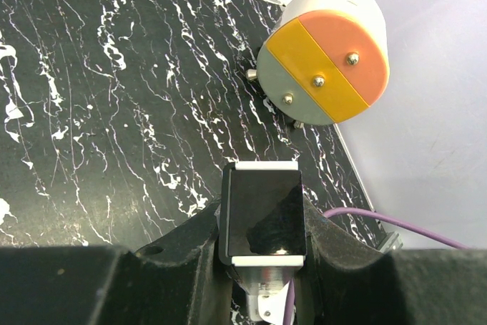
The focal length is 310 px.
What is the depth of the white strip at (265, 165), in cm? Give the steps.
True size ≈ 1.8 cm
Opposite edges: (235, 165), (297, 165)
Apparent size = 297 − 235 = 62 px
Distance = focal length × true size / apparent size = 310 × 1.8 / 62 = 9.0 cm
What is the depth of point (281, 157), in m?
0.639
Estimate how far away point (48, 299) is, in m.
0.030
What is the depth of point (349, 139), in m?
0.907
